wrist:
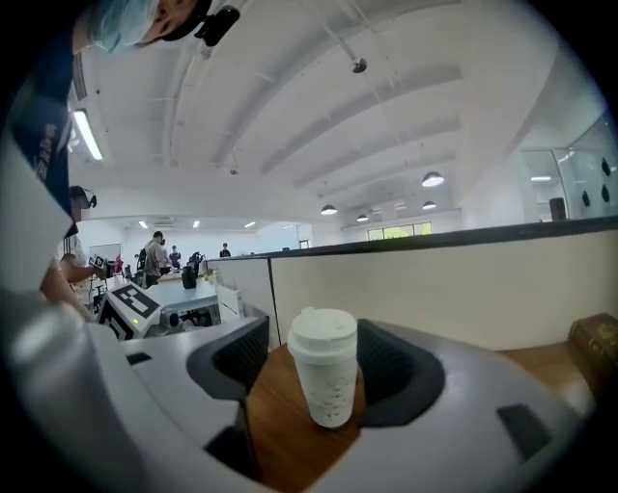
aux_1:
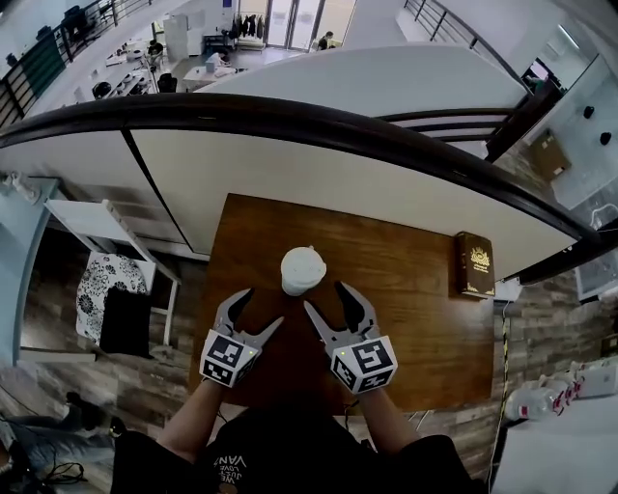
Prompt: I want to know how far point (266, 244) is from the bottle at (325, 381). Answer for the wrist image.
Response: About 5.59 m.

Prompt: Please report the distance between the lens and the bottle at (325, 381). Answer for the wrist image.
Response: The depth is 0.13 m.

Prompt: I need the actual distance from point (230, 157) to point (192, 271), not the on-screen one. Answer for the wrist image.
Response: Close to 3.31 m.

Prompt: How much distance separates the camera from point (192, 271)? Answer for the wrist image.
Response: Somewhere near 1.18 m.

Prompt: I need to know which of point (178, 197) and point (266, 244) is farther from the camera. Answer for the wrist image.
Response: Point (266, 244) is the more distant one.

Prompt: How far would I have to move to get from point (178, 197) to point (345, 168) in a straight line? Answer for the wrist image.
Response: roughly 4.86 m

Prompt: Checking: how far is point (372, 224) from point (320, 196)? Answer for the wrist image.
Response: roughly 2.50 m

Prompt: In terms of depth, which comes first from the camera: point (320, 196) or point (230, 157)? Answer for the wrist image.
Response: Should be point (230, 157).

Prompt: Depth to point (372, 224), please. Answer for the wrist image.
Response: 5.82 m.

